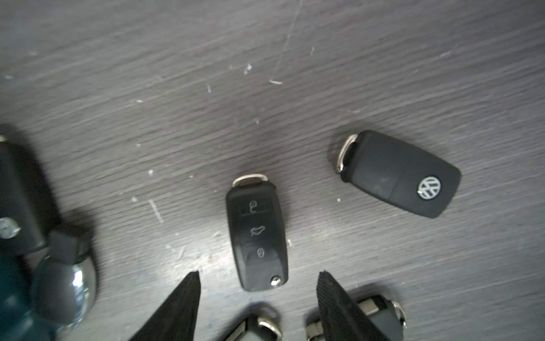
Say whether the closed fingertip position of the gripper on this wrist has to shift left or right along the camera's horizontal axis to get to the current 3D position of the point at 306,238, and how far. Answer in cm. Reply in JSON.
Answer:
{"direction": "right", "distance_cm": 2.8}

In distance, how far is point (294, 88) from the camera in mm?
114

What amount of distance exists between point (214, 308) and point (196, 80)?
0.487 feet

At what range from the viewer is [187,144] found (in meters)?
0.121

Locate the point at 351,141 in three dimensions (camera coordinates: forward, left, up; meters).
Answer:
(0.114, -0.052, 0.017)

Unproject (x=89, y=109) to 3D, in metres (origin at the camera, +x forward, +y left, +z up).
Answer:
(0.119, 0.109, 0.036)

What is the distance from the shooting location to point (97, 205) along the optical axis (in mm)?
130

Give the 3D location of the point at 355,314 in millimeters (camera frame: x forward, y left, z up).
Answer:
(65, -31, -46)

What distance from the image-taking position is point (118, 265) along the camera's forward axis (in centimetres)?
13.8

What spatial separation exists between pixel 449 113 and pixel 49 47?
9.54 inches

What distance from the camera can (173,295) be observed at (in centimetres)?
7.5

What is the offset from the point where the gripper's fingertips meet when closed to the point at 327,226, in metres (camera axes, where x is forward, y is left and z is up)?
(0.034, -0.042, 0.016)

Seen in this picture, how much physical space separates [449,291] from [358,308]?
12.4cm

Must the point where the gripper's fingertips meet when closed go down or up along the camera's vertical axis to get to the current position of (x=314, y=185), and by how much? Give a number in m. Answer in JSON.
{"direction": "up", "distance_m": 0.042}

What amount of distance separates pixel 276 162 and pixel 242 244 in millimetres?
51

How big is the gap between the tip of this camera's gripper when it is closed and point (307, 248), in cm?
4.7

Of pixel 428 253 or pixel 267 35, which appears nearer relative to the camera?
pixel 267 35

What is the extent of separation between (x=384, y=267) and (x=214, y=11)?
0.187 metres

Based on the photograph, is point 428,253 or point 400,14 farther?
point 428,253

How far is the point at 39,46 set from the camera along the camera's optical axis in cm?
11.3

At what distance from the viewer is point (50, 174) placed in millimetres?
127

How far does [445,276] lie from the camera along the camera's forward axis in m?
0.134

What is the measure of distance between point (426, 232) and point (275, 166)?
0.363 ft

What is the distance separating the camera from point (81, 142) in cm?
12.3
